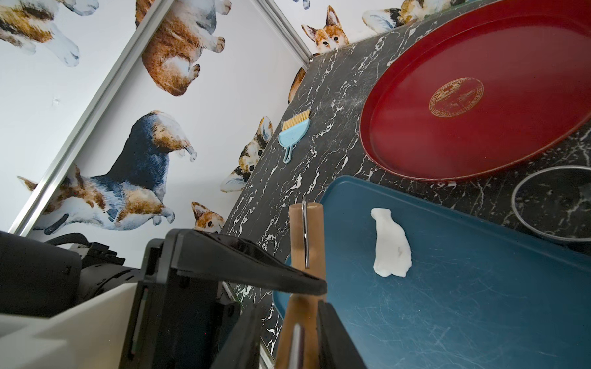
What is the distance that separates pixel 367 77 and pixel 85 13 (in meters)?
0.668

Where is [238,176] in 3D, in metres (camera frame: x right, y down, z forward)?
(-0.204, -0.027, 0.779)

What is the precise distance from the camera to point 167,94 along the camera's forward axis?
2.001 feet

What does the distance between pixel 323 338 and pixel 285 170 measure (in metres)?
0.544

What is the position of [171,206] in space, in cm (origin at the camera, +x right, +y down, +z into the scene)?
(-38.2, 6.3, 67.0)

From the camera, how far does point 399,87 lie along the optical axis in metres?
0.455

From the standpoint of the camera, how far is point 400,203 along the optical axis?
0.346m

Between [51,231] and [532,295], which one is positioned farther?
[51,231]

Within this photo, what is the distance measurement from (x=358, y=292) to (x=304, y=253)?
24.8cm

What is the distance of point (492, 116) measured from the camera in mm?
314

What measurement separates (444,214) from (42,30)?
2.755 feet

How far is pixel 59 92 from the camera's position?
497mm

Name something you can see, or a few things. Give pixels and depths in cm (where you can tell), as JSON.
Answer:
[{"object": "wooden rolling pin", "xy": [306, 234], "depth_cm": 12.5}, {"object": "dough", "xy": [391, 248], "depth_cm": 31.0}, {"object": "red plate", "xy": [479, 125], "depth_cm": 32.0}, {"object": "blue tray", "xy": [496, 313], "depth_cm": 22.6}, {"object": "round metal ring", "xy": [561, 239]}]

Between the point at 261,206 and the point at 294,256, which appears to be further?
the point at 261,206

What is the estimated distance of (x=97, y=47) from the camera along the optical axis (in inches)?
20.46

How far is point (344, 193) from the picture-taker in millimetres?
428

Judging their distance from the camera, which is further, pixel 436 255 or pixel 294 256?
pixel 436 255

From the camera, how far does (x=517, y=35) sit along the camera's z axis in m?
0.340
